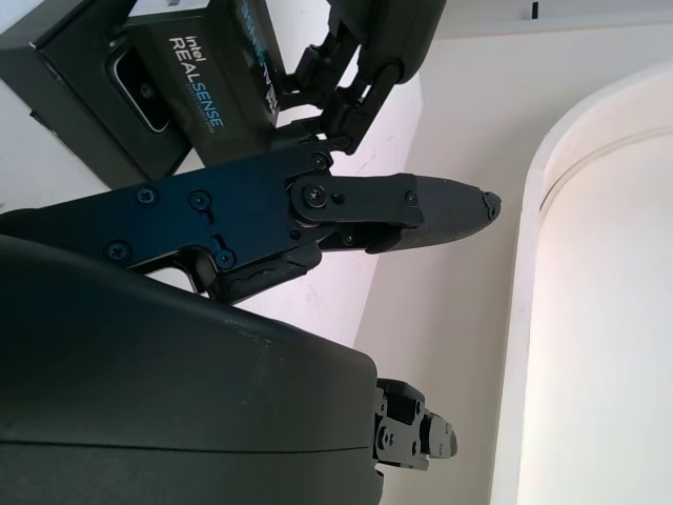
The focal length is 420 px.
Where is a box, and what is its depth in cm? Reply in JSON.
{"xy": [66, 57], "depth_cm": 18.2}
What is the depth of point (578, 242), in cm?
89.4
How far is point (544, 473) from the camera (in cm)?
71.2
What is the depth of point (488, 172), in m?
1.00
